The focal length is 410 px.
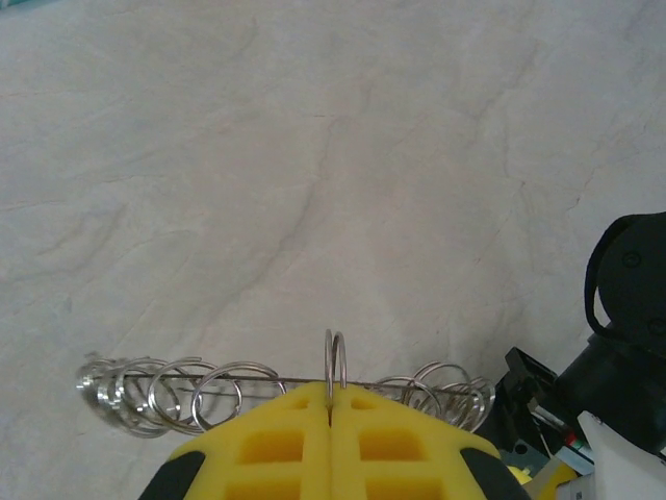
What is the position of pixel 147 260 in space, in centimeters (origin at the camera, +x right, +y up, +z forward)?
(-13.7, -0.7, 30.9)

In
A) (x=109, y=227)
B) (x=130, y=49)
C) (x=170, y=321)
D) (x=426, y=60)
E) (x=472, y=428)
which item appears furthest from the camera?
(x=426, y=60)

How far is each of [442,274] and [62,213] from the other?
305 mm

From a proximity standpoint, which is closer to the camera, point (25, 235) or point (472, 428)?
point (472, 428)

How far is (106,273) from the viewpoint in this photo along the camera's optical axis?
302 millimetres

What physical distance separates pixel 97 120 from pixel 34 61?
0.292 ft

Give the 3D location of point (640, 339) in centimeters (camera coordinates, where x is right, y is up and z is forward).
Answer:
(12.2, -3.4, 15.8)

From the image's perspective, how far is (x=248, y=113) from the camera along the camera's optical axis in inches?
14.68

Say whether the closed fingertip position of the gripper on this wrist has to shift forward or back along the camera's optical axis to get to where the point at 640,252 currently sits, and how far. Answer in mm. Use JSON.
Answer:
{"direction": "forward", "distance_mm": 67}

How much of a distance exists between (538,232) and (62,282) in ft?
1.28

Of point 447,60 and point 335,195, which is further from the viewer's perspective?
point 447,60

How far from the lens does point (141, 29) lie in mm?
396

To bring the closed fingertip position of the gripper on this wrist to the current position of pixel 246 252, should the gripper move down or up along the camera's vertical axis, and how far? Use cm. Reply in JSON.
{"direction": "up", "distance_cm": 3.4}

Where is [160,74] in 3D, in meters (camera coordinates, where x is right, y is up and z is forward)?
(-0.155, 0.165, 0.378)

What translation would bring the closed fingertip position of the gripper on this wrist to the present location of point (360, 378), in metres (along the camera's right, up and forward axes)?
(0.023, -0.057, 0.203)

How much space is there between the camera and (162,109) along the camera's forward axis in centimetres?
36.3

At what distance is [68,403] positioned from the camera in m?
0.27

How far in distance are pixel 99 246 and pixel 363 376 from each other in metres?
0.22

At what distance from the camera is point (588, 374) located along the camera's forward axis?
0.710 ft

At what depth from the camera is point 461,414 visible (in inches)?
10.94

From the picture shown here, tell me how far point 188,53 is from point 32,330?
279 mm

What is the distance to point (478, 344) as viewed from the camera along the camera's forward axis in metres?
0.32

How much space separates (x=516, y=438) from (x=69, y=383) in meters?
0.28

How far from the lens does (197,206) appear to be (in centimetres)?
33.1

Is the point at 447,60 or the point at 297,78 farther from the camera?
the point at 447,60

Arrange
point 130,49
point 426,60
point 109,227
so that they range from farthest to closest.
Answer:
point 426,60
point 130,49
point 109,227

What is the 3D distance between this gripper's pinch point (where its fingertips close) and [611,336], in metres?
0.19
